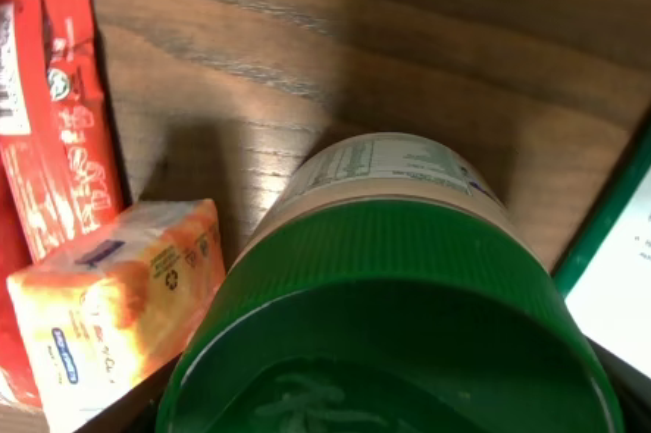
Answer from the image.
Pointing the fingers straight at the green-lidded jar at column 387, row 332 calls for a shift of 0.1 inches right and 1.2 inches up.
